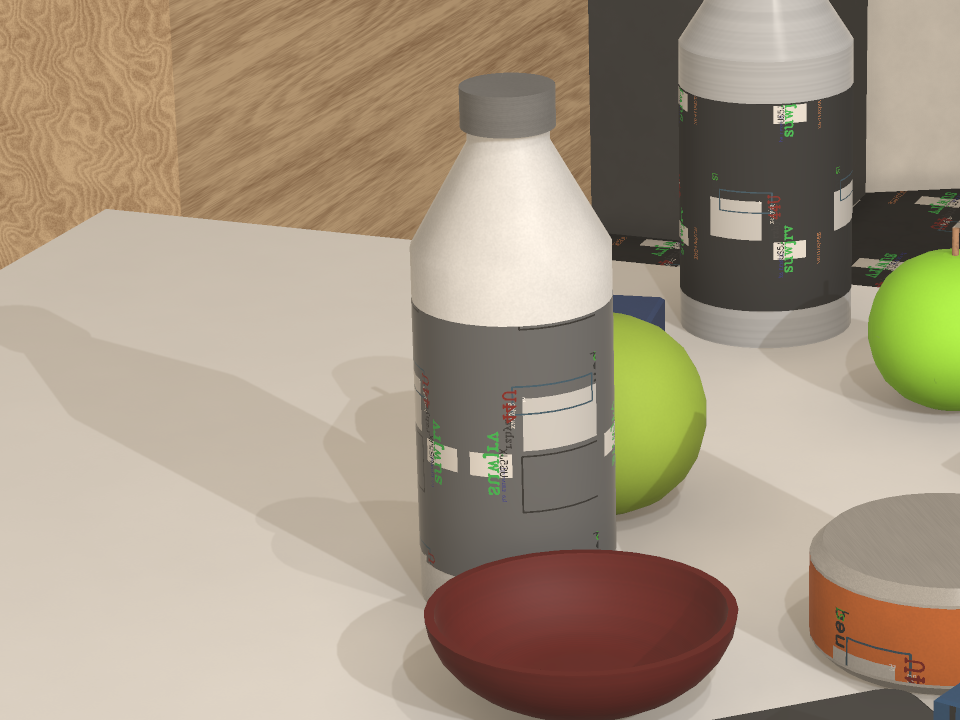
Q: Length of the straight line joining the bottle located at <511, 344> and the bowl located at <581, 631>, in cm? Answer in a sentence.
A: A straight line from the bottle located at <511, 344> to the bowl located at <581, 631> would be 9.3 cm long.
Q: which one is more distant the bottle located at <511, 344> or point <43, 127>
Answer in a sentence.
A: For the bottle located at <511, 344> versus point <43, 127>, the deeper object is point <43, 127>.
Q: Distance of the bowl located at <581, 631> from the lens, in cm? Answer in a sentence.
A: Along the camera's viewing axis, the bowl located at <581, 631> is 106.4 cm out.
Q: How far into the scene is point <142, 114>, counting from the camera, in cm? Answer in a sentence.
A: In camera coordinates, point <142, 114> has a depth of 224.8 cm.
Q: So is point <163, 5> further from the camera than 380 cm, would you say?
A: nope
